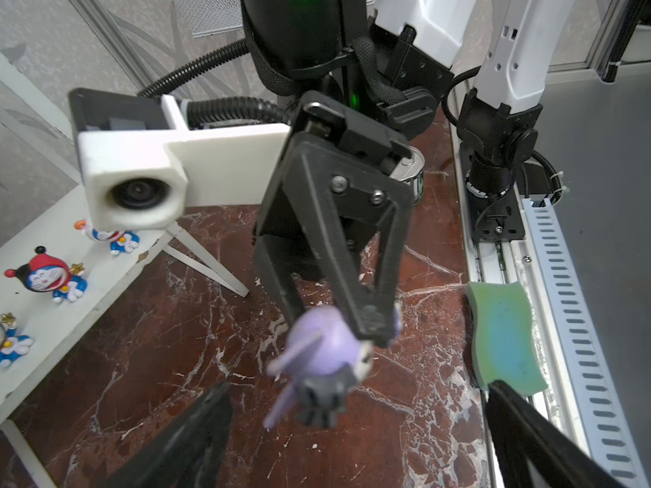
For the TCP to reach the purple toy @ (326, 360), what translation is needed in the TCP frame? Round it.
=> left by 1 centimetre, then up by 1 centimetre, then forward by 1 centimetre
